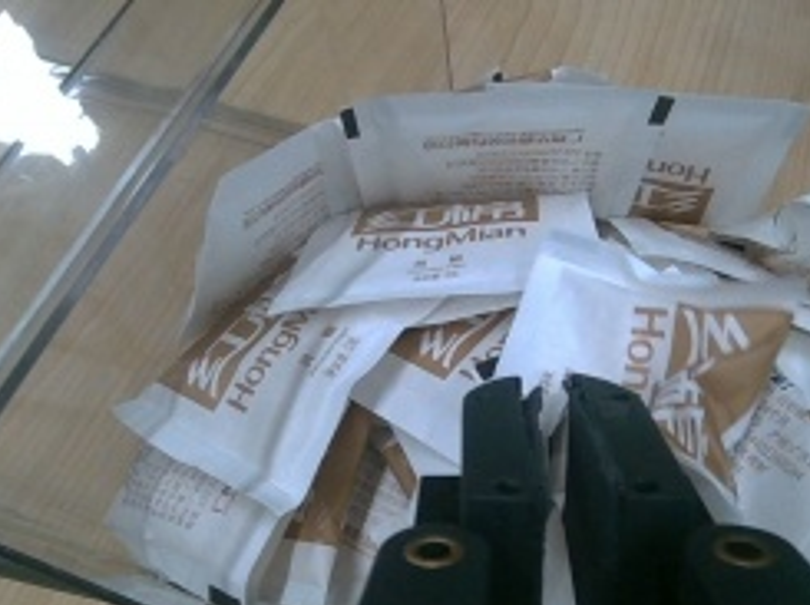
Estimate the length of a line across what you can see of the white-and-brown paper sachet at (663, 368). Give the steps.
Real size ≈ 3.9 cm
Endpoints: (517, 319), (755, 399)
Size in pixels = √((755 − 517)² + (399 − 319)²) = 251 px
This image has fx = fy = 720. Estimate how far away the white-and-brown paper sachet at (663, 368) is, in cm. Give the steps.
Distance from the camera = focal length × real size / size in pixels = 720 × 3.9 / 251 = 11.2 cm
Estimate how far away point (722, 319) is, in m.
0.113
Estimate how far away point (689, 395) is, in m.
0.107
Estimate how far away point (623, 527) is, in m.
0.076
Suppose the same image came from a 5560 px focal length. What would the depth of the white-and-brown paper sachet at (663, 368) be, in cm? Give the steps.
Distance from the camera = focal length × real size / size in pixels = 5560 × 3.9 / 251 = 86.4 cm
